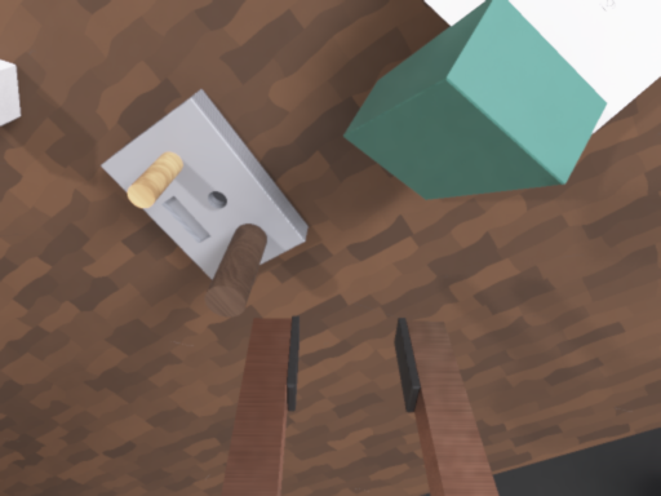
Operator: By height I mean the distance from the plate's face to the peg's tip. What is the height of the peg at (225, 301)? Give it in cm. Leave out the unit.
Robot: 5.4
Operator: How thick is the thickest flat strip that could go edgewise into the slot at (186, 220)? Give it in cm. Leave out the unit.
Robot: 1.0
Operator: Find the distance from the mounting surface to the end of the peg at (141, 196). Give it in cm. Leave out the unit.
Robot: 3.6
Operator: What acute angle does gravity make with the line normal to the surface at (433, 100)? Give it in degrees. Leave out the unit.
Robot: 51
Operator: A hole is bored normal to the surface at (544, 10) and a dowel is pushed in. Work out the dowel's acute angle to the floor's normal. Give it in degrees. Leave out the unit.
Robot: 0
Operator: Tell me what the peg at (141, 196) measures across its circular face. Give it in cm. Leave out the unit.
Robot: 1.2
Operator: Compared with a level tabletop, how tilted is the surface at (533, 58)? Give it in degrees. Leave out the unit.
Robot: 39
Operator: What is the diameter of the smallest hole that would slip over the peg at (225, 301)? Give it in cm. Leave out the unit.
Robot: 1.9
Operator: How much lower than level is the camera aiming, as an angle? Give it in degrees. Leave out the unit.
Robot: 56
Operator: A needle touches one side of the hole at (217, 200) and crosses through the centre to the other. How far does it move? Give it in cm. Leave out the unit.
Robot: 1.0
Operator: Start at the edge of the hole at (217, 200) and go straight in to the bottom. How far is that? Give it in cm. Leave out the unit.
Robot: 0.8
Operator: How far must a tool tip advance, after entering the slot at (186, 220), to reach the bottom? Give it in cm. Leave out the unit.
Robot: 0.4
